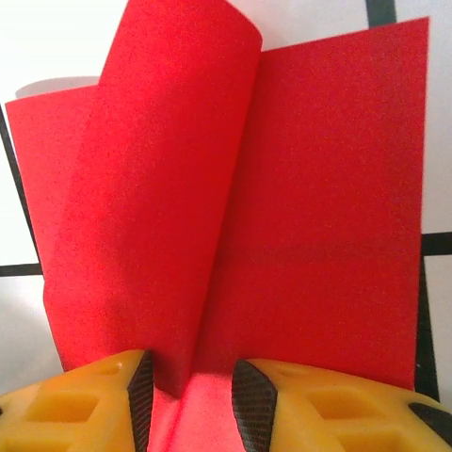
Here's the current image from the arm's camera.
Seen from the wrist camera, the red paper seen at x=127, y=160 sits off the gripper axis vertically, at 51 millimeters up.
I need to move sideways to line up with the red paper seen at x=127, y=160, and the move is 16 millimeters left.
Seen from the camera, the red paper seen at x=127, y=160 lies at a depth of 75 millimeters.
